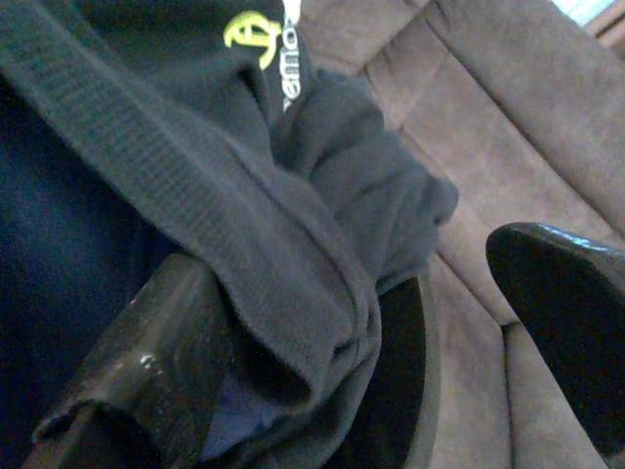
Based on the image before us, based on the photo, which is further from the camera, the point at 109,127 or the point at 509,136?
the point at 509,136

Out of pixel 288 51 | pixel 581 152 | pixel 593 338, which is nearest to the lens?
pixel 593 338

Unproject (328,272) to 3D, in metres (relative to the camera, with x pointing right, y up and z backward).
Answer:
(0.005, -0.013, -0.121)

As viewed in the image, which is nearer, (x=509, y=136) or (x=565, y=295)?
(x=565, y=295)

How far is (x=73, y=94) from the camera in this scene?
7.1cm

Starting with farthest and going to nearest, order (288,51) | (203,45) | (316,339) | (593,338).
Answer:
(288,51), (203,45), (316,339), (593,338)

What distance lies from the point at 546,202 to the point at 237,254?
874 mm

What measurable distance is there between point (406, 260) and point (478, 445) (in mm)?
604

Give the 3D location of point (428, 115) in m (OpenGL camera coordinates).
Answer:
(0.236, 0.234, -0.815)

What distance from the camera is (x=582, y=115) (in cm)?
76.0

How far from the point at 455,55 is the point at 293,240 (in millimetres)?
826

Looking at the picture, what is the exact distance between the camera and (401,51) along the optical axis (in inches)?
32.28

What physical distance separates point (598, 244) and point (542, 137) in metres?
0.834

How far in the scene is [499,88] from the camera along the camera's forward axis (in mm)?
784

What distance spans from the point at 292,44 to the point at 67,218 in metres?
0.130

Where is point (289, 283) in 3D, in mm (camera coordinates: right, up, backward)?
(-6, -12, -92)

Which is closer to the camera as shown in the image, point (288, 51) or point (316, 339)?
point (316, 339)

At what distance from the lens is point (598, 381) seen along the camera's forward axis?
0.224 feet

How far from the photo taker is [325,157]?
21.1cm

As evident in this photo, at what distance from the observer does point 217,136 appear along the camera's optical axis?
9.7 cm

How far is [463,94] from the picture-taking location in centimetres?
80.3

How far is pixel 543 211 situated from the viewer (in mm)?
803

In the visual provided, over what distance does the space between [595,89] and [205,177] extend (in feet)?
3.001
